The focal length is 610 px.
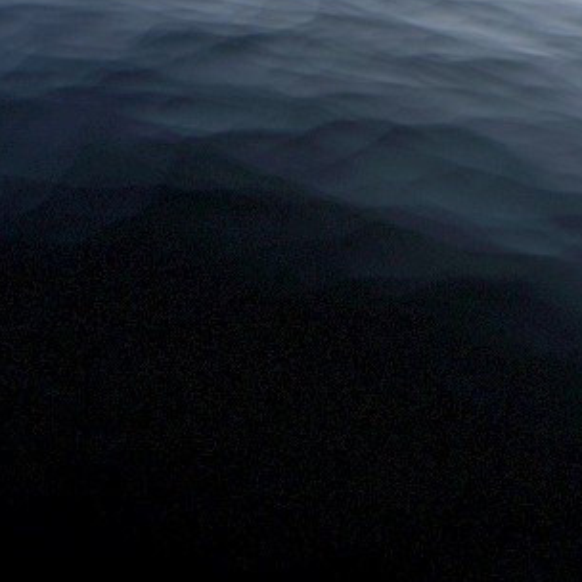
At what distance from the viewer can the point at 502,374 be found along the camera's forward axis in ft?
48.3

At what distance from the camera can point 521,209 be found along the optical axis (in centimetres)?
2149

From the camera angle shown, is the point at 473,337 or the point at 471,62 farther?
the point at 471,62

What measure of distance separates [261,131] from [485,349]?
12.0m

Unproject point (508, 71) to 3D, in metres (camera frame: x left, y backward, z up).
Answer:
(-10.57, -32.35, 10.29)

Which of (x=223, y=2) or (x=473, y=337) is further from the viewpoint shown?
(x=223, y=2)

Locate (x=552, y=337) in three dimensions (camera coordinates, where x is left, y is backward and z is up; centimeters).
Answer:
(-685, -1612, -131)

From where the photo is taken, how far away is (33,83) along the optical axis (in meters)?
23.6

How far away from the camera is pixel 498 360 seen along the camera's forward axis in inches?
595

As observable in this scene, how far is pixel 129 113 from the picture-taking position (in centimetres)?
2278

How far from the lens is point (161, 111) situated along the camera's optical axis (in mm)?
23243

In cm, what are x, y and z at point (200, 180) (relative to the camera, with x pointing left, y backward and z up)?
(280, -1980, 321)

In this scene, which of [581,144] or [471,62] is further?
[471,62]

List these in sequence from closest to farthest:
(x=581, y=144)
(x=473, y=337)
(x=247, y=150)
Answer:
(x=473, y=337) → (x=247, y=150) → (x=581, y=144)

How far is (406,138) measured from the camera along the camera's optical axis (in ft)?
80.6

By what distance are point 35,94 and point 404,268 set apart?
14.5 metres

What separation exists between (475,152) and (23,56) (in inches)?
690

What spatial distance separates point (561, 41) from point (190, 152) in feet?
87.8

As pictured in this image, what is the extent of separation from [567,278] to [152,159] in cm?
1322

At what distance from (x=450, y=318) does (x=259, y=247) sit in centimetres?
554

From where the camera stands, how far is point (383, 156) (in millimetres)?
23141

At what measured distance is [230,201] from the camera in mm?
19098

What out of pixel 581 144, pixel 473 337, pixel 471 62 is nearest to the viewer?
pixel 473 337
